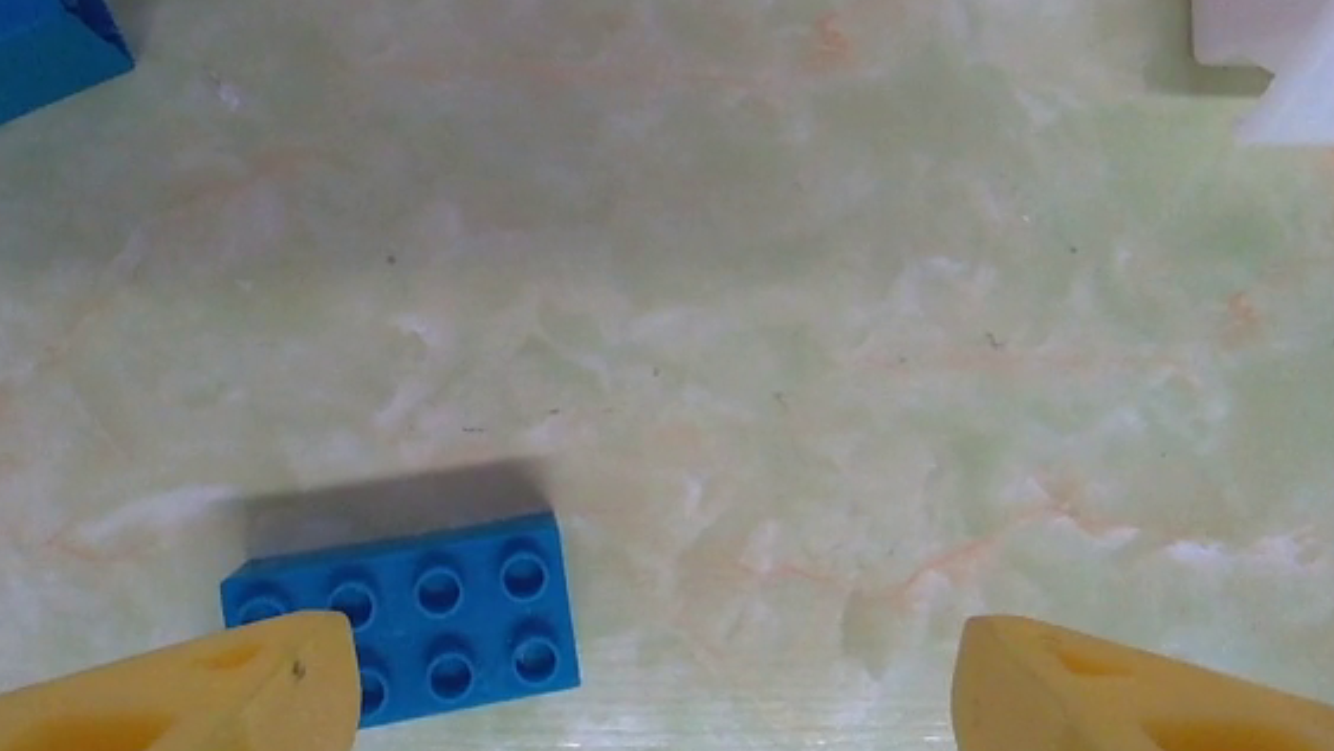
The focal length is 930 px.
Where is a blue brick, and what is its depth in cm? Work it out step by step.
Position in the image: (458, 614)
Opposite edges: (386, 541), (414, 716)
Size in pixels = √((414 - 386)² + (716 - 541)²) = 177 px
Physical size ≈ 3.3 cm
Depth = focal length × physical size / size in pixels = 930 × 3.3 / 177 = 17.3 cm
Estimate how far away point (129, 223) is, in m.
0.19
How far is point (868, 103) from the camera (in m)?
0.21
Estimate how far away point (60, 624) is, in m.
0.18
